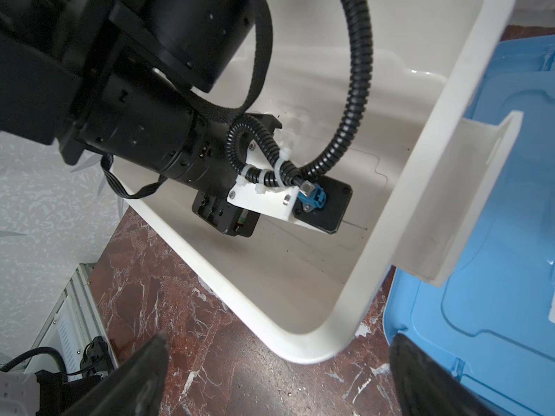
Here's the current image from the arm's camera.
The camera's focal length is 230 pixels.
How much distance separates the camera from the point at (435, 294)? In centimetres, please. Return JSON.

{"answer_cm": 23.5}

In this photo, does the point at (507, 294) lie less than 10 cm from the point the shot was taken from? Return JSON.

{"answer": false}

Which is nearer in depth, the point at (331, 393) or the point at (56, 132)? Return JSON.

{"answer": "point at (56, 132)"}

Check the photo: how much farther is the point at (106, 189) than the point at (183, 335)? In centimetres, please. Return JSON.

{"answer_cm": 19.8}

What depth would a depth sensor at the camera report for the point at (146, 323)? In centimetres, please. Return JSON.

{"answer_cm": 42.9}

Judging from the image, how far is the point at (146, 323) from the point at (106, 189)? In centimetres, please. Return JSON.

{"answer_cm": 34.0}

